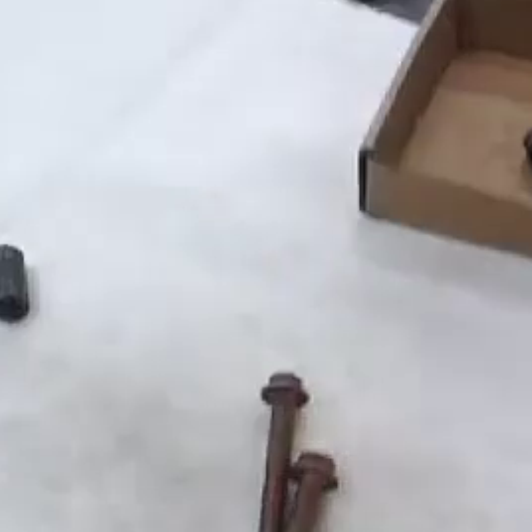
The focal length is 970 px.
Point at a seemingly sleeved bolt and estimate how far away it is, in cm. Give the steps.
Pixel: (286, 398)
Opposite edges: (282, 529), (285, 374)
Apparent size = sqrt((285 - 282)^2 + (529 - 374)^2) = 155 px
True size: about 6.6 cm
Distance = focal length * true size / apparent size = 970 * 6.6 / 155 = 41.3 cm
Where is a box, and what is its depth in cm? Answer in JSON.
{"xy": [507, 60], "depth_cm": 54.9}
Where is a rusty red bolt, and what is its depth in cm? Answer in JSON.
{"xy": [314, 469], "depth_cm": 37.8}
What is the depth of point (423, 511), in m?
0.380
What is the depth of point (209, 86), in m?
0.544
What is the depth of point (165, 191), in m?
0.493
